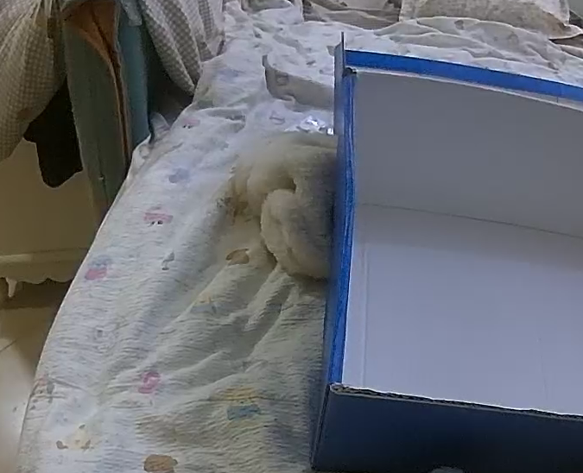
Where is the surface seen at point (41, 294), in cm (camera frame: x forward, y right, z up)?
(112.2, -57.1, -10.5)

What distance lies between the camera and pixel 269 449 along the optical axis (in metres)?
0.286

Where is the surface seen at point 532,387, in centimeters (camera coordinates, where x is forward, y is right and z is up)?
(32.2, 16.3, -9.5)

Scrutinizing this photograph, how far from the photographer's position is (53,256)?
1.001 metres

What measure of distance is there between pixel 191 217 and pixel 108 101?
230mm

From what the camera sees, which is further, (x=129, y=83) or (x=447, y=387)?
(x=129, y=83)

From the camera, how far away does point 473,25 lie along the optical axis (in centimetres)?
107.0

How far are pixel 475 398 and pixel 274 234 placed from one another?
191 mm

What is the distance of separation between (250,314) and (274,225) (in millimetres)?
71

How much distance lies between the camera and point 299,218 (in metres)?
0.396

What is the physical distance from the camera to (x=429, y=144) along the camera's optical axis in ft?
1.237

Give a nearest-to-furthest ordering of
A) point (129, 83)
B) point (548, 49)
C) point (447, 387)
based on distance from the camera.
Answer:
1. point (447, 387)
2. point (129, 83)
3. point (548, 49)

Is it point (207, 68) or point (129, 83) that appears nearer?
point (129, 83)

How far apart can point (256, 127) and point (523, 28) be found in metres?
0.864

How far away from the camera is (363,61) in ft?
1.864

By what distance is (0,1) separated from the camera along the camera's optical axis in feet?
2.153

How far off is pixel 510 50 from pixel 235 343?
3.252 ft

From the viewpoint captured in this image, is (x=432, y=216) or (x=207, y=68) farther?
(x=207, y=68)

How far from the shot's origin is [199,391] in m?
0.320

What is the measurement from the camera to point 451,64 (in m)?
0.570

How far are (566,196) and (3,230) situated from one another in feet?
3.187

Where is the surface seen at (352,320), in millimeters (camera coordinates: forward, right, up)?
(360, 42, -57)

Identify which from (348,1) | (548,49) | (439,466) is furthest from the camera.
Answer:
(348,1)
